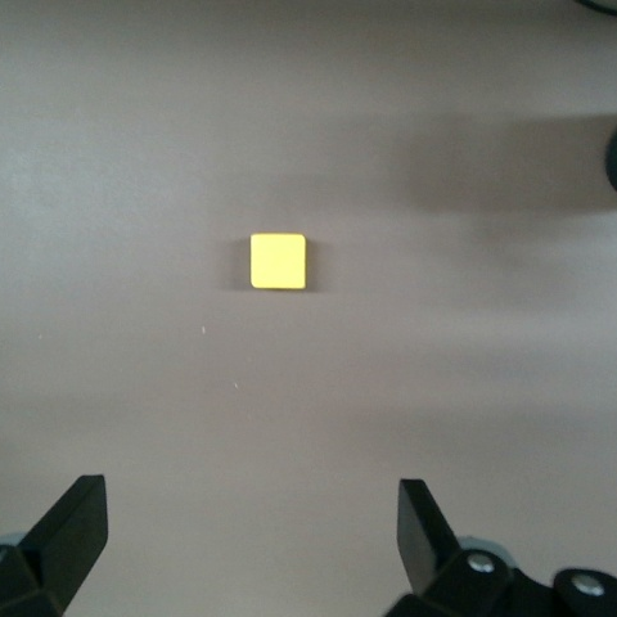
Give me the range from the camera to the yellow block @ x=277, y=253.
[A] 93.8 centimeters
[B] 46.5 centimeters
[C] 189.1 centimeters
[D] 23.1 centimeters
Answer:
B
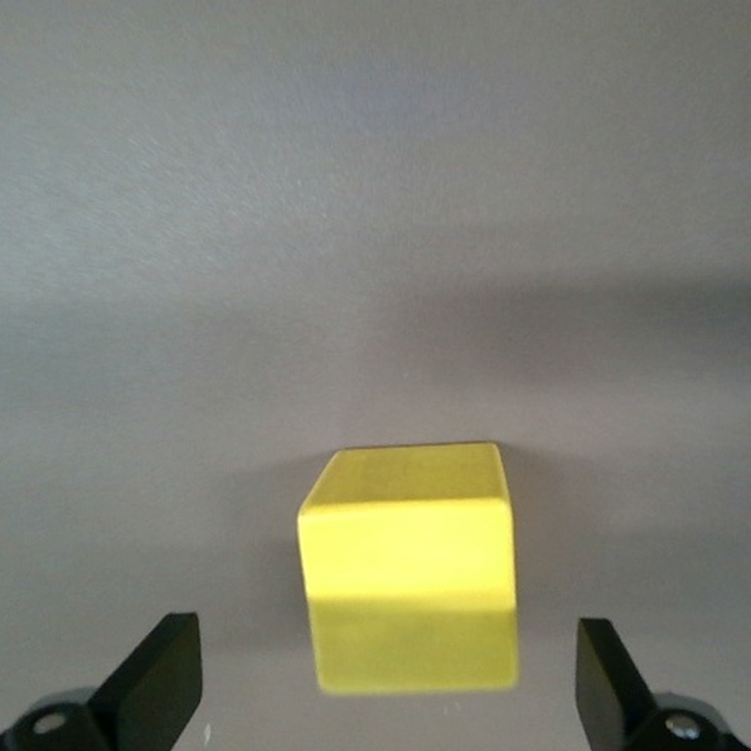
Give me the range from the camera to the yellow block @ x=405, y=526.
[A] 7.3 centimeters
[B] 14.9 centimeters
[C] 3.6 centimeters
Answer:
B
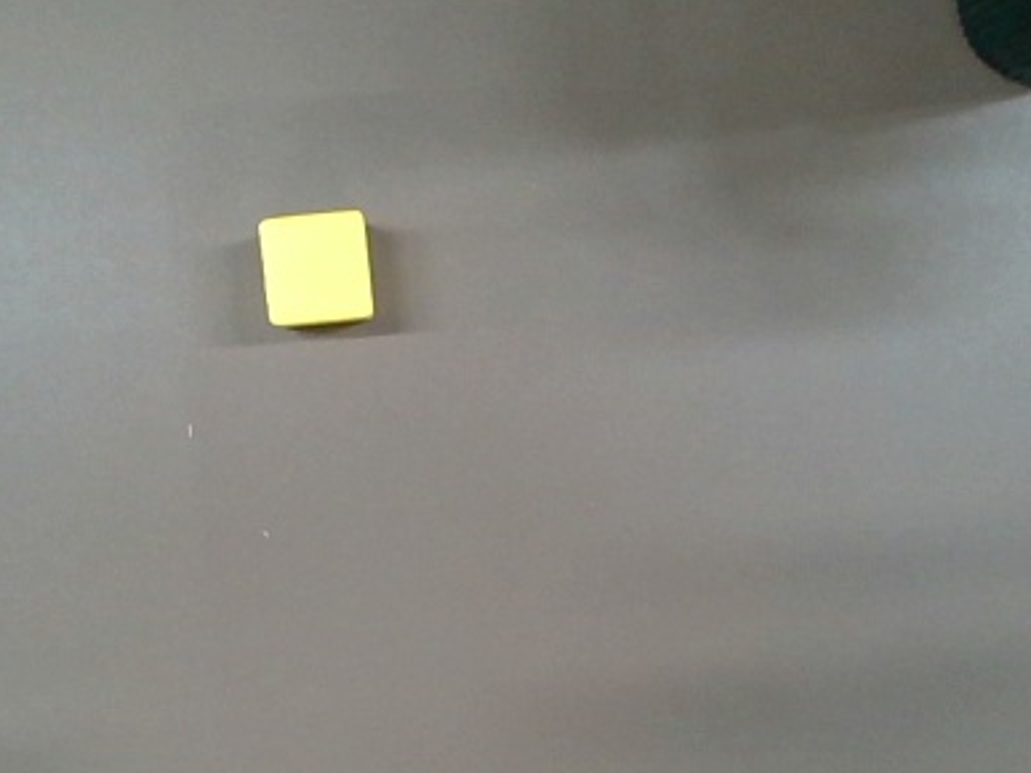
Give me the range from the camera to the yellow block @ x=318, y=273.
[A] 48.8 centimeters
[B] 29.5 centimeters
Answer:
A
